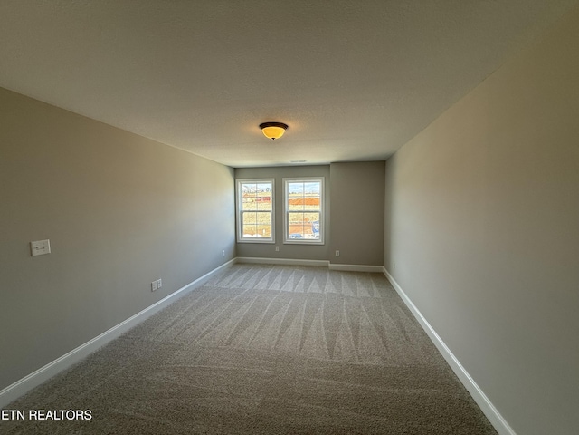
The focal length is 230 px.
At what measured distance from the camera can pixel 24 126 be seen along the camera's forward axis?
181cm

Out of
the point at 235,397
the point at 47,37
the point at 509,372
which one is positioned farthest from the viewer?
the point at 235,397

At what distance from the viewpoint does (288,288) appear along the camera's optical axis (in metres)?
4.00

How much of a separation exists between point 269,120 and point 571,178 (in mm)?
2157

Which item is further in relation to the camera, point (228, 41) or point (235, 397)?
point (235, 397)

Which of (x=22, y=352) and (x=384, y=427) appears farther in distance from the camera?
(x=22, y=352)

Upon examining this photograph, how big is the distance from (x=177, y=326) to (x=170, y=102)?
2438mm

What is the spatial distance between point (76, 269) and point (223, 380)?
172 cm

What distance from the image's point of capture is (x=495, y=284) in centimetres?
154

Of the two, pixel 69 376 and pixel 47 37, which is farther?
pixel 69 376

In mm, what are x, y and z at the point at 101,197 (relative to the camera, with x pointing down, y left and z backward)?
(-213, 1966, -2424)

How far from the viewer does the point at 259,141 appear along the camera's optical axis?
3.18 metres

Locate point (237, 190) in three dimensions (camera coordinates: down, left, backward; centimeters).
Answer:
(-66, 128, -569)

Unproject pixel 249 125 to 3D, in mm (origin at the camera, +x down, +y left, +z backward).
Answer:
(-996, 437, -2510)

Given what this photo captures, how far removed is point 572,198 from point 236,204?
5333 mm

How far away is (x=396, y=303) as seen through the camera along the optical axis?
11.2 ft

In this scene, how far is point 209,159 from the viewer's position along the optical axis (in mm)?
4461

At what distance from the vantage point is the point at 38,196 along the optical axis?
6.23 ft

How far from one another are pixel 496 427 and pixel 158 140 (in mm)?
4258

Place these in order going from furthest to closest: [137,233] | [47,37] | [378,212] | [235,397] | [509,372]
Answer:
[378,212], [137,233], [235,397], [509,372], [47,37]

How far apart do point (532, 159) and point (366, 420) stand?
1.89 meters

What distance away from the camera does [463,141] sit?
190 cm

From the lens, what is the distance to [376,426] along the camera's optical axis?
1523 millimetres
